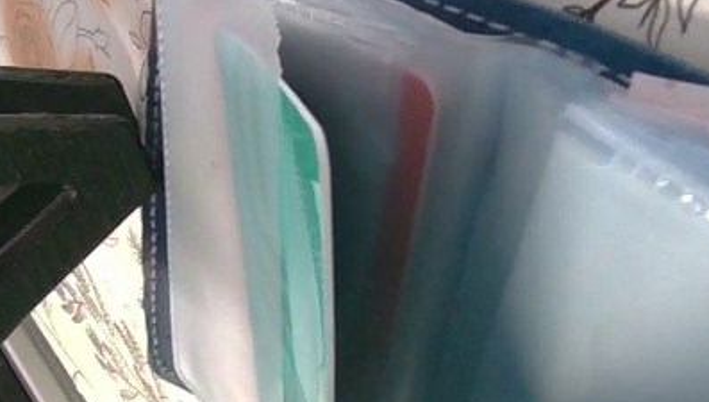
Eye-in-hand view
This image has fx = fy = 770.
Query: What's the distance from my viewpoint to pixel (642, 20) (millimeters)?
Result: 71
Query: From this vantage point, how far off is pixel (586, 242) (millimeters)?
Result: 68
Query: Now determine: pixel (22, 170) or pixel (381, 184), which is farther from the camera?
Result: pixel (22, 170)
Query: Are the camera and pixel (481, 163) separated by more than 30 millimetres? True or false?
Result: true
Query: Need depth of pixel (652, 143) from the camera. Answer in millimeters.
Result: 62
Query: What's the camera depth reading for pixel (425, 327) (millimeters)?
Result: 87
